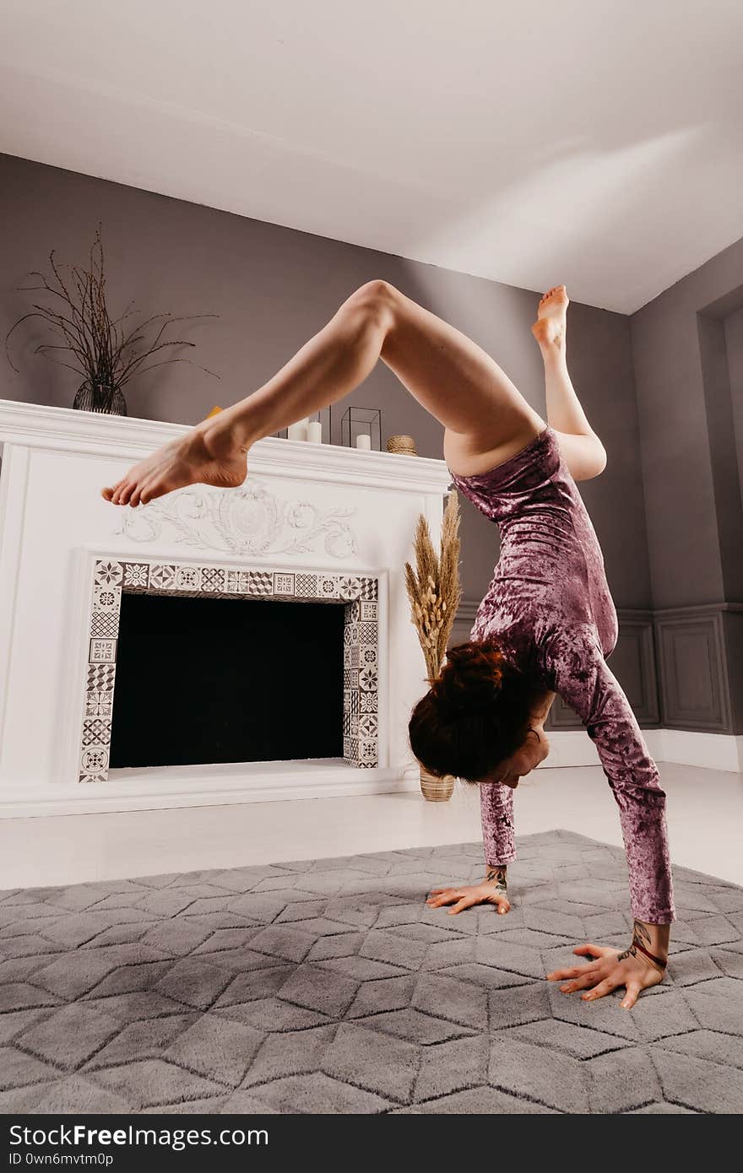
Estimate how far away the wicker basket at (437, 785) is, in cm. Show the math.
Edge pixels: (419, 785), (454, 785)
Physical span: about 16.9 cm
Span in the image = 454 - 419 = 35 px
Focal length: about 660 px
Distance = focal length * physical span / span in the image = 660 * 16.9 / 35 = 318.7 cm
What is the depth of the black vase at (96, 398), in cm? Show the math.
Edge pixels: (74, 397), (126, 405)
Physical span: about 26.0 cm
Span in the image = sqrt((126 - 74)^2 + (405 - 397)^2) = 53 px
Distance = focal length * physical span / span in the image = 660 * 26.0 / 53 = 323.8 cm
